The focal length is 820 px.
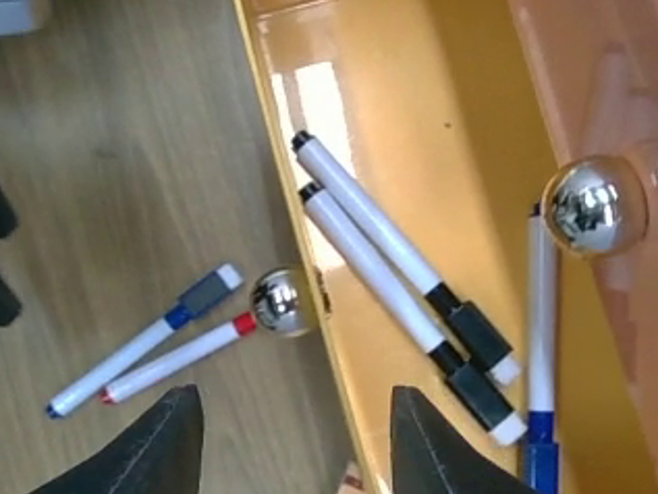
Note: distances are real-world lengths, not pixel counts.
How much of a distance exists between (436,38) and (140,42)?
0.17 meters

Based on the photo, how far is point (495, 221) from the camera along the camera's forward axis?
0.949 ft

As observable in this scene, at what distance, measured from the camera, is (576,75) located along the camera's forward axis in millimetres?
191

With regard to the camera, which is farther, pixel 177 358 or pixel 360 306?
pixel 177 358

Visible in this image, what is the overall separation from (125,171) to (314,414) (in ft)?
0.48

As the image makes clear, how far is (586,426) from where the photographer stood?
281mm

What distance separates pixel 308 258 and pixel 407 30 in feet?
0.39

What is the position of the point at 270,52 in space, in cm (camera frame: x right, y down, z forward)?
(-2.1, -6.8, 29.3)

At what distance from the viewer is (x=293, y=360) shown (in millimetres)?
386

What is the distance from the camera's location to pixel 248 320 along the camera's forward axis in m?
0.38

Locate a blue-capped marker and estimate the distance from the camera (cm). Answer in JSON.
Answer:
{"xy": [540, 337], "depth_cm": 27.9}

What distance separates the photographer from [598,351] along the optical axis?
285 millimetres

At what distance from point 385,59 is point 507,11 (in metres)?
0.05

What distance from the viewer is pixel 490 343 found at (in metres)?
0.27

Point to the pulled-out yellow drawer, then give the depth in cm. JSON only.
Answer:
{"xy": [364, 67], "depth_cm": 29.4}

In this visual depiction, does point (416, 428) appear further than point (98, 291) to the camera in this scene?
No

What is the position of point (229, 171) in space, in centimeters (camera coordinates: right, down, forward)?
(-4.8, -3.6, 39.6)

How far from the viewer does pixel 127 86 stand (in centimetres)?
40.1
